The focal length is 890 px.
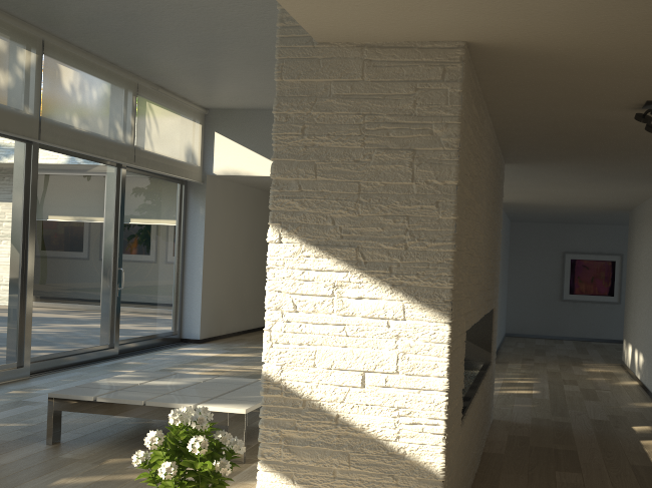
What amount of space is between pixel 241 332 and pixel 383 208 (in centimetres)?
1013

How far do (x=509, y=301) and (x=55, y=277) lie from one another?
872 centimetres

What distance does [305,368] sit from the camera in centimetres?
326

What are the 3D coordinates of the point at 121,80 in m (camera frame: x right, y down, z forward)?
(-2.12, -1.70, 9.32)

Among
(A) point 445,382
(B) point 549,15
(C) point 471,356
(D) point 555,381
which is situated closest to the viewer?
(B) point 549,15

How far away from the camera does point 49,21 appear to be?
297 inches

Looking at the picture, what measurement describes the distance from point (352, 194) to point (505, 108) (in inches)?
60.1

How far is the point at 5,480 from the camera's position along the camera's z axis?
4.38m

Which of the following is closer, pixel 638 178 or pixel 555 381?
pixel 638 178

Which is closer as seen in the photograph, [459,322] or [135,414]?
[459,322]

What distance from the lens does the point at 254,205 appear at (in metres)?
13.5

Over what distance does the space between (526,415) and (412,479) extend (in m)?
4.07

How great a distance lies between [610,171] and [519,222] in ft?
26.7

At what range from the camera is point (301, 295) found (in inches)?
129

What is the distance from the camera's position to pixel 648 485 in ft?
15.8

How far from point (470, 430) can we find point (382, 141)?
5.80 ft

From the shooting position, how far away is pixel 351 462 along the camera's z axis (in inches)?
126

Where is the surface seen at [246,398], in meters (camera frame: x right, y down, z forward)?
(-0.48, 0.93, 5.33)

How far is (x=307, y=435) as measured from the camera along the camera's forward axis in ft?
10.7

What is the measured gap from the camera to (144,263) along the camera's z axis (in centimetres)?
1059

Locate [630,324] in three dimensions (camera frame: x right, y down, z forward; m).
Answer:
(3.61, 0.95, 10.49)

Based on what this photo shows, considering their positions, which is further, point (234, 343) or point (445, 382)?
point (234, 343)

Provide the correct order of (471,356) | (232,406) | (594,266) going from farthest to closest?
(594,266)
(471,356)
(232,406)
